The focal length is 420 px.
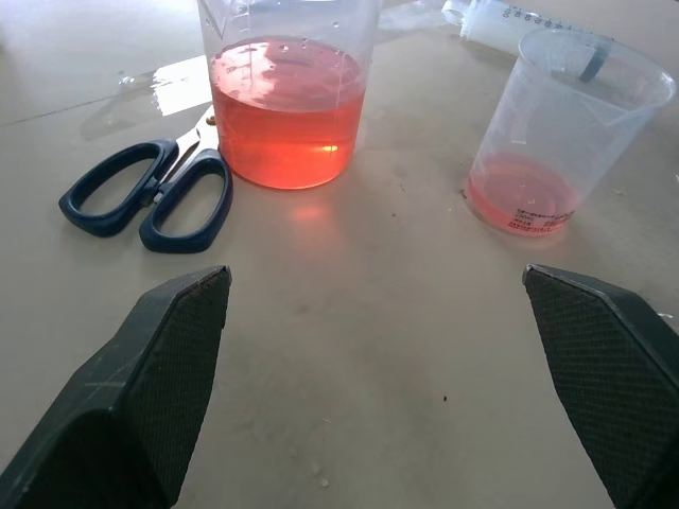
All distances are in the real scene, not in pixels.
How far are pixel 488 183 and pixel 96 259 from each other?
0.201 metres

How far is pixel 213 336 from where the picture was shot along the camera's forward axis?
3.45 inches

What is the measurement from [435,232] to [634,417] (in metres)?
0.170

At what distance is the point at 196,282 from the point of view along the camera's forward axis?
0.083 metres

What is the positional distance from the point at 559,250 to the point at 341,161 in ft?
0.428

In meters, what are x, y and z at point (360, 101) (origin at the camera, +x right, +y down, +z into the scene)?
(0.010, -0.081, 0.220)

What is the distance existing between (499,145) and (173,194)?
0.555 ft

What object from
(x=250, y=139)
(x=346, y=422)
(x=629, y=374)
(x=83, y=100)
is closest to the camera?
(x=629, y=374)

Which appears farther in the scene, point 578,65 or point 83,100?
point 83,100

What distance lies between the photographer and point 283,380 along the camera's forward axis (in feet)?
0.526

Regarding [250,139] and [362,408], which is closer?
[362,408]

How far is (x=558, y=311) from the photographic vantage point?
0.087m

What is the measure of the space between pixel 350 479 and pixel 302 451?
19 mm

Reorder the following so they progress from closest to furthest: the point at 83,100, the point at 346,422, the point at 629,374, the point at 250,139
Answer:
the point at 629,374
the point at 346,422
the point at 250,139
the point at 83,100

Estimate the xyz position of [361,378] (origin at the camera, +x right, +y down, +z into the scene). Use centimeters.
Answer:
(0.8, 4.8, 16.4)

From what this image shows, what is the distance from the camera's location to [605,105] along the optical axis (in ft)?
0.583

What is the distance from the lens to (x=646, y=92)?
0.203 meters

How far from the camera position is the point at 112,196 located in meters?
0.215

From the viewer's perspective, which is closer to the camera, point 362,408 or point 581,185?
point 362,408

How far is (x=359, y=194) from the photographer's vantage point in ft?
0.797

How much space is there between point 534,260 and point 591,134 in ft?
0.224

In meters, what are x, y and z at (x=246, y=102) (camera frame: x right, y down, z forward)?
(-0.045, -0.073, 0.200)

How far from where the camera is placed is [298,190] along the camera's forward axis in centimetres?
23.9
